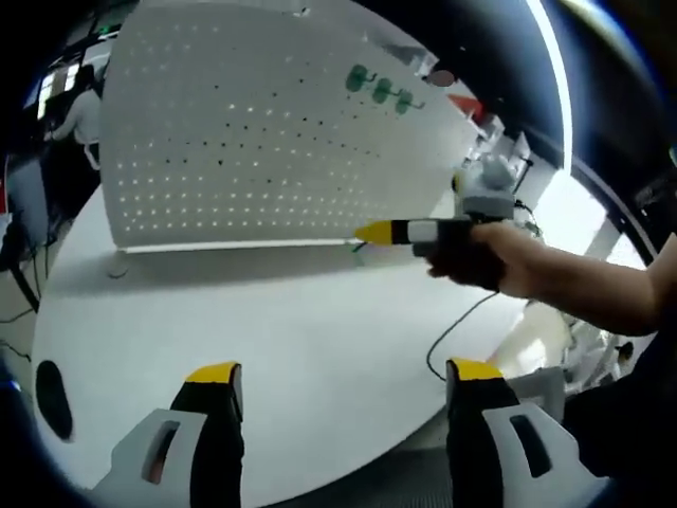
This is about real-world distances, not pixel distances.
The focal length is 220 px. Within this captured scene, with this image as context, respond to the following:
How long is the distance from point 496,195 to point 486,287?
4.19 inches

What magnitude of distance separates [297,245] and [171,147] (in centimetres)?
29.1

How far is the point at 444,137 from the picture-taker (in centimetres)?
39.8

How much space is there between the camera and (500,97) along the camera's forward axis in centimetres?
247.0

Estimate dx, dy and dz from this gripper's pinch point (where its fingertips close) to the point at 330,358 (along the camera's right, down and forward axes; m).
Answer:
(-0.012, 0.082, 0.158)

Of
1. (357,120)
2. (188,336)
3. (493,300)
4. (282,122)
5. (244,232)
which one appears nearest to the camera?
(188,336)

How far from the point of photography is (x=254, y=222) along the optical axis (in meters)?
0.352

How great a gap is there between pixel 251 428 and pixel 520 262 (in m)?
0.327

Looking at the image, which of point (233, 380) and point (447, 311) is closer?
point (233, 380)

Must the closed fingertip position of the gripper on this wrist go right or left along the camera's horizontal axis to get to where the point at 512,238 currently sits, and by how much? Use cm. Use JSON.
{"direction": "right", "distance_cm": 17.1}

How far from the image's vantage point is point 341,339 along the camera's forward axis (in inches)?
12.24

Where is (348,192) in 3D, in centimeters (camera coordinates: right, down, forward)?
(1.2, -12.3, 40.1)

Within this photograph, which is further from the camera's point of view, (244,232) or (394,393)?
(244,232)

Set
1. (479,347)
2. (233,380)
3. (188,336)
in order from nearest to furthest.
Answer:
(233,380) → (188,336) → (479,347)

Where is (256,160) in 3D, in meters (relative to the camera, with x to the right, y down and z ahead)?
(-0.119, -0.138, 0.279)

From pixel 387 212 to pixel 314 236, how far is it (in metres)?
0.175

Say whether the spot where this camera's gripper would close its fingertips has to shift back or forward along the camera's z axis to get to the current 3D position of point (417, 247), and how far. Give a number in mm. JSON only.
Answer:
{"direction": "forward", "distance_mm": 101}

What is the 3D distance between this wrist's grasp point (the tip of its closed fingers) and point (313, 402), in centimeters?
15.9

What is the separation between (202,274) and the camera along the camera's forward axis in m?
0.297

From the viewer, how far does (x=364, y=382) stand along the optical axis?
269mm

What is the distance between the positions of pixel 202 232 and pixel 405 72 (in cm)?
41.9

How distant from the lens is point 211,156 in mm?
240

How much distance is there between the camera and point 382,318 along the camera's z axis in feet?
1.218

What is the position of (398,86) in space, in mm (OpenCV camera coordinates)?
(91, -277, 275)

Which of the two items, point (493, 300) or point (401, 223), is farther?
point (493, 300)

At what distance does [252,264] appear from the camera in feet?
1.160

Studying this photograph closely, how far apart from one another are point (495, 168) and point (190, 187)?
1.247ft
